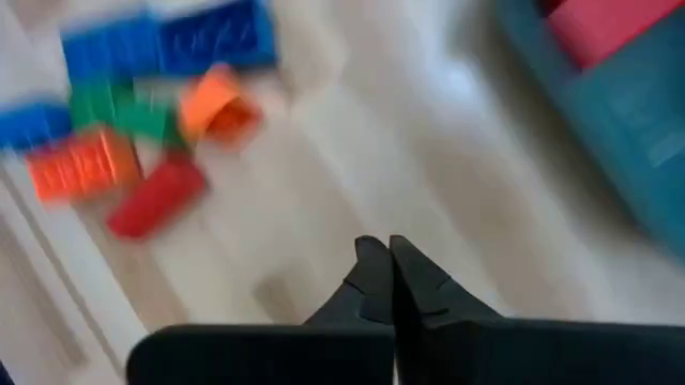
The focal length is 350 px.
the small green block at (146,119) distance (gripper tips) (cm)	16.6
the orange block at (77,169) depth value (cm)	21.8
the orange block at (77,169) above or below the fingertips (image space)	above
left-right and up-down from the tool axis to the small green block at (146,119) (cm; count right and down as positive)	(-12.6, -2.7)
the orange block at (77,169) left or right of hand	left
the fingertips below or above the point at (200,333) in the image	above
